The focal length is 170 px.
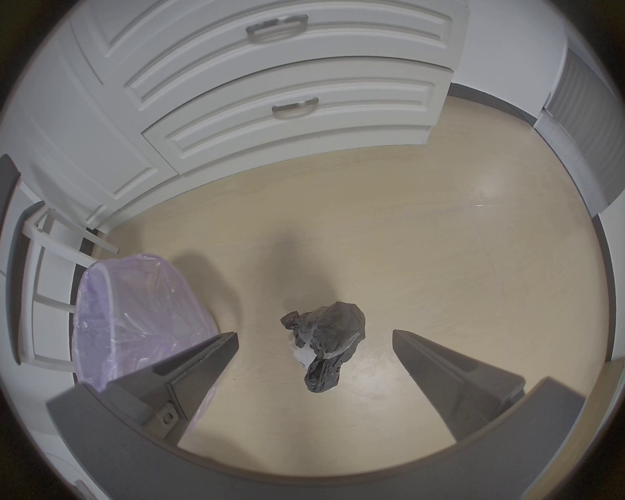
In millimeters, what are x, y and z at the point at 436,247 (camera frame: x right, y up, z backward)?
(276, 6, -322)

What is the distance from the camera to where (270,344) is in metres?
0.300

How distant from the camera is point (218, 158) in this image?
0.409 meters

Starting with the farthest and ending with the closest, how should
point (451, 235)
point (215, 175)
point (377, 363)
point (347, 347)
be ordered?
1. point (215, 175)
2. point (451, 235)
3. point (377, 363)
4. point (347, 347)

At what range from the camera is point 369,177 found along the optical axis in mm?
411

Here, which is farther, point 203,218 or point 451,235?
point 203,218

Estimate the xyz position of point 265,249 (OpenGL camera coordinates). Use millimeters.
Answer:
(-105, 2, -377)

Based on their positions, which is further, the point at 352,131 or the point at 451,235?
the point at 352,131

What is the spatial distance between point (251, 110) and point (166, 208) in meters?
0.475

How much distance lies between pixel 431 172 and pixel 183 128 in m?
0.678

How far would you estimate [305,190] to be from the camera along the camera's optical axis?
422 millimetres

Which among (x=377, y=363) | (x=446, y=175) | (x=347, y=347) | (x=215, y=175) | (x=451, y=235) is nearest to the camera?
(x=347, y=347)

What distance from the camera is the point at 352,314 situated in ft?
0.494

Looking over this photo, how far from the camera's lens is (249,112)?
30.9 centimetres

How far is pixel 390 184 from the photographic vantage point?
1.298 ft

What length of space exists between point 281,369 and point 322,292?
0.173 metres

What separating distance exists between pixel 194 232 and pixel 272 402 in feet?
1.551

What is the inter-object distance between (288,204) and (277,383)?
0.398 metres

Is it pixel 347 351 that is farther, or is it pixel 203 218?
pixel 203 218

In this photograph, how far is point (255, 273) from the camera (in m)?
0.359

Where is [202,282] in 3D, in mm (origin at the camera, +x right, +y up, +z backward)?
(-274, -79, -371)

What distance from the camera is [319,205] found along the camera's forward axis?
39.8 cm

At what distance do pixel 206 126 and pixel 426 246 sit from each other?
59.2cm
